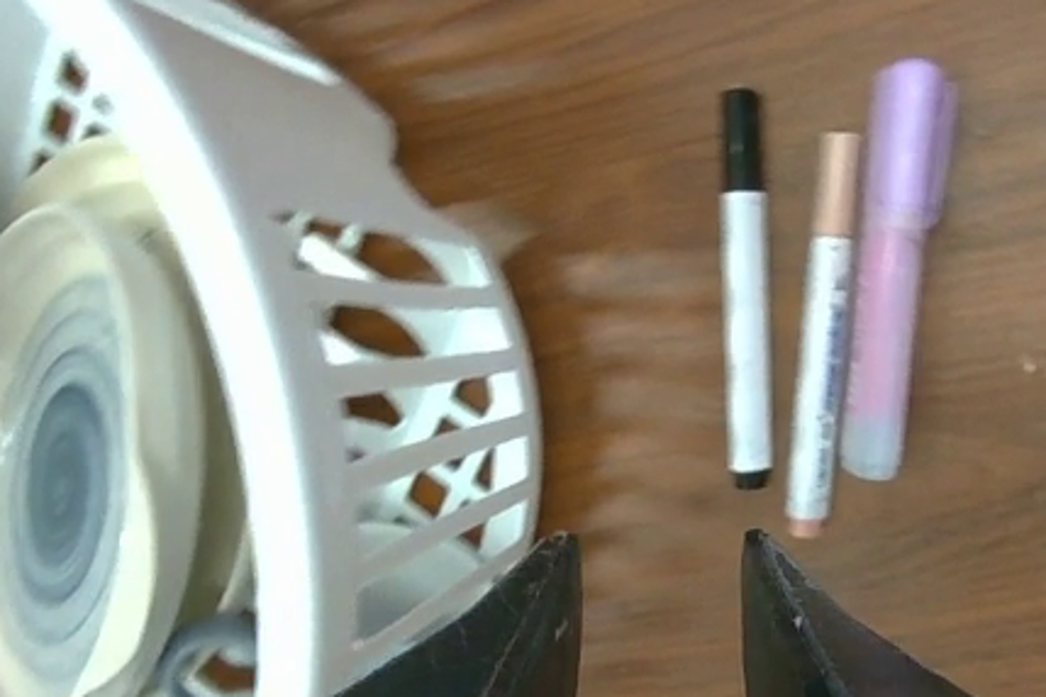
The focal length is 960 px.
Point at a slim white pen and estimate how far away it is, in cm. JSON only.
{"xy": [827, 291], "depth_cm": 28.5}
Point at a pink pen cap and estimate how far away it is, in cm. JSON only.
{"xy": [915, 96], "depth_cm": 25.8}
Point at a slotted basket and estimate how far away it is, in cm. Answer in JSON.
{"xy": [330, 388], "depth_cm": 18.5}
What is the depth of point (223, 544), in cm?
29.3
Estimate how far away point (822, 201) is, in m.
0.283
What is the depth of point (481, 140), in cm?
32.7
